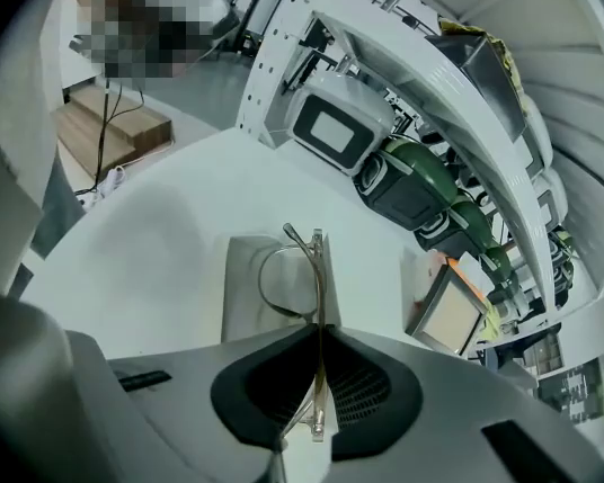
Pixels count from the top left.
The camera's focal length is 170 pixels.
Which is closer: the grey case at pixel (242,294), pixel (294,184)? the grey case at pixel (242,294)
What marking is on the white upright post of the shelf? Rows of dark holes
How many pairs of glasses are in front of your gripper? One pair
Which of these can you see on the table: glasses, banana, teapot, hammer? Glasses
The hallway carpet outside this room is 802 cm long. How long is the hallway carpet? 802 cm
